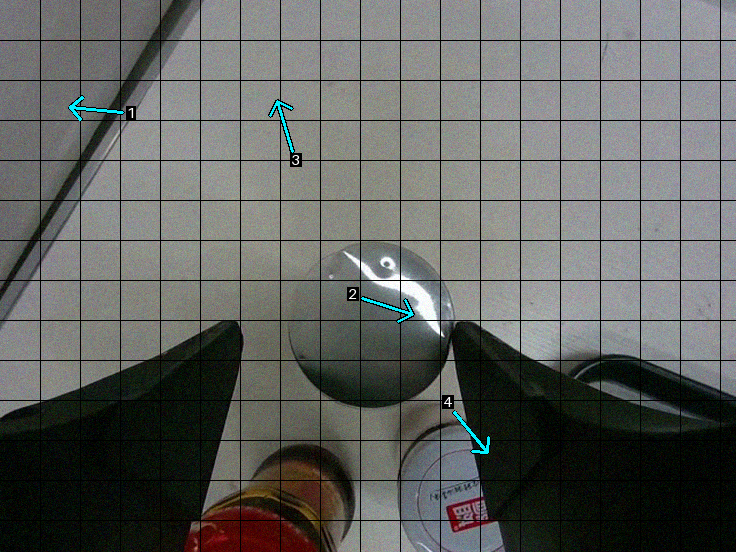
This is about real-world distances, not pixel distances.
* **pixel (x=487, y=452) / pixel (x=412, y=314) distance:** 2.0 inches
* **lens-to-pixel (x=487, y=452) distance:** 4.4 inches
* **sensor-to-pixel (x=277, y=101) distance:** 13.0 inches
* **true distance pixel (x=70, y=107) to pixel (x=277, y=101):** 6.9 inches
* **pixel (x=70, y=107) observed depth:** 14.0 inches
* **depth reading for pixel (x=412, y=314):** 5.8 inches
